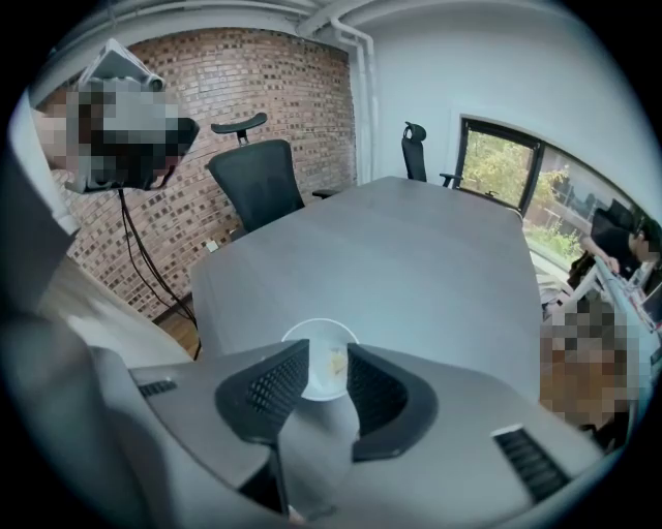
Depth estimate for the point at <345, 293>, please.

About 9.9 in from the camera.

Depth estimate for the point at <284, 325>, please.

About 8.5 in from the camera.

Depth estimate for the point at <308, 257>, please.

About 13.4 in from the camera.

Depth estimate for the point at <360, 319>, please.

About 8.3 in from the camera.

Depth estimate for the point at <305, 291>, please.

About 10.5 in from the camera.

